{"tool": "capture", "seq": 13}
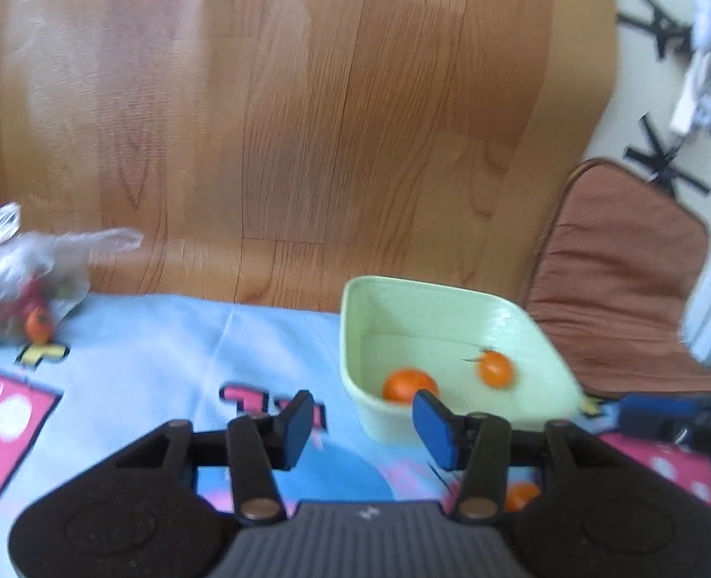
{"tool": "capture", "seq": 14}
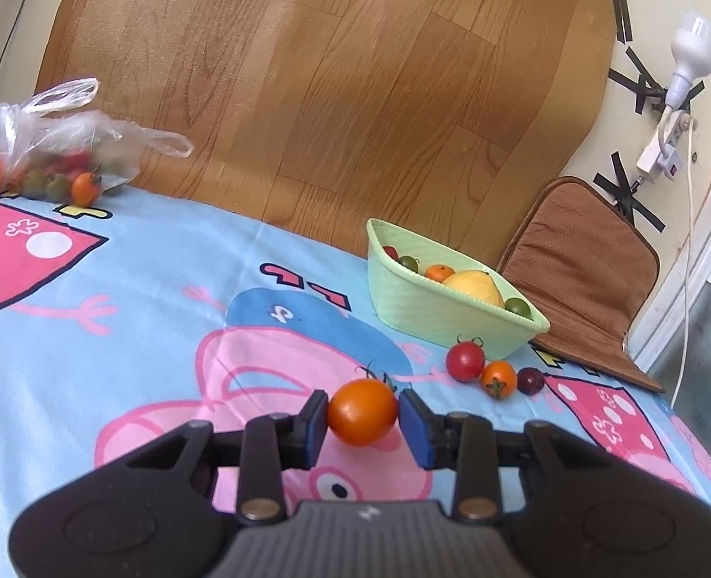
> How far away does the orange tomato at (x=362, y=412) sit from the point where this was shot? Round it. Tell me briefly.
Roughly 13 centimetres from the viewpoint.
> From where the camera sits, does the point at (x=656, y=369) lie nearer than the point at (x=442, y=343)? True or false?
False.
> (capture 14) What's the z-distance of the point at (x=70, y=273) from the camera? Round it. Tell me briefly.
18 centimetres.
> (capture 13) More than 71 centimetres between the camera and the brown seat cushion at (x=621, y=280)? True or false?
False.
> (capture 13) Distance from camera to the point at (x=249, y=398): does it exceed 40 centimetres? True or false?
False.
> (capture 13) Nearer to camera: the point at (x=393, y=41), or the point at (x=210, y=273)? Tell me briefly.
The point at (x=393, y=41), it seems.
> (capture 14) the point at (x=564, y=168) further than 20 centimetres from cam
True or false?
True.
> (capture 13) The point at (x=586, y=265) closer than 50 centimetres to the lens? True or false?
True.
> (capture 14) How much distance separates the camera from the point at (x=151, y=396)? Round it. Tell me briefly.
It's 14 centimetres away.
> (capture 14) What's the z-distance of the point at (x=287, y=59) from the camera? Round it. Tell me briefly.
36 centimetres or so.
